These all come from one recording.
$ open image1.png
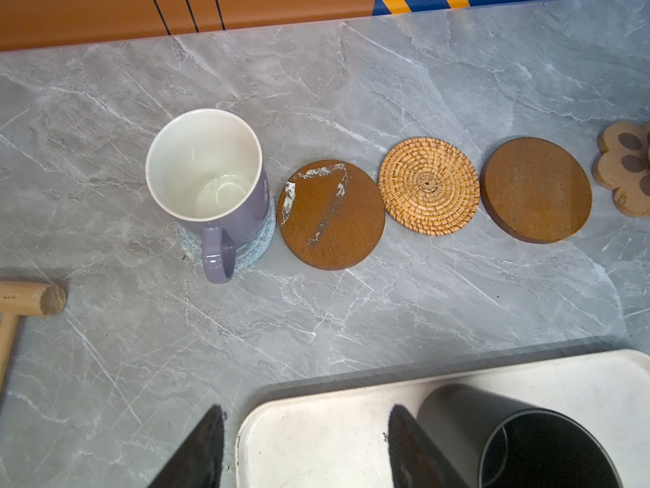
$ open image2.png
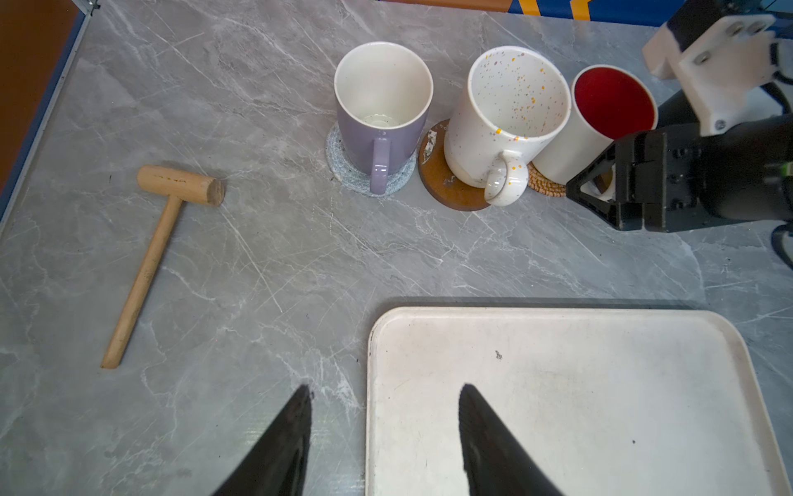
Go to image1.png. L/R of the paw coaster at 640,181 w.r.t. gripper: right
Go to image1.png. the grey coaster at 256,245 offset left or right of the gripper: 5.2 cm to the left
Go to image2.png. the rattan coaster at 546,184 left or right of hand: right
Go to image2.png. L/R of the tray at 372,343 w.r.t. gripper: left
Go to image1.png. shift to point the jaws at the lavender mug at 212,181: 10.0 cm to the left and 1.6 cm up
